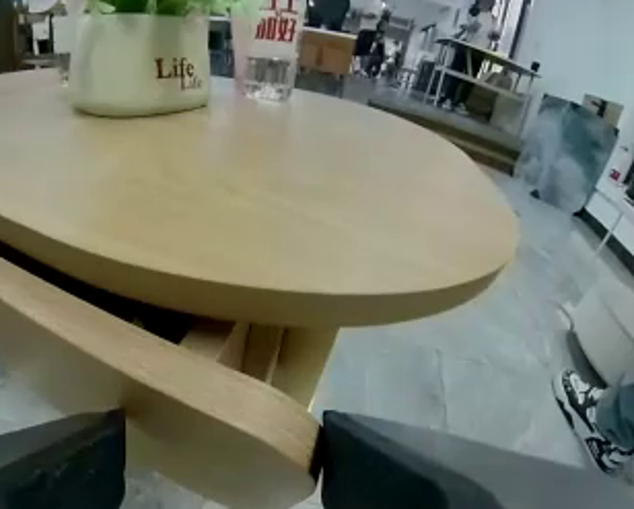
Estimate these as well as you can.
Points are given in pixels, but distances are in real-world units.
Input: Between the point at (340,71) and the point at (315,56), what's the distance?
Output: Roughly 27.1 cm.
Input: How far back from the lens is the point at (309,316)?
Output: Roughly 9.3 cm.
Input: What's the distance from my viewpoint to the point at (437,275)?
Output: Roughly 11.3 cm.
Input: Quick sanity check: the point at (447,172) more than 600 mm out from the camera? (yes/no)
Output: No.
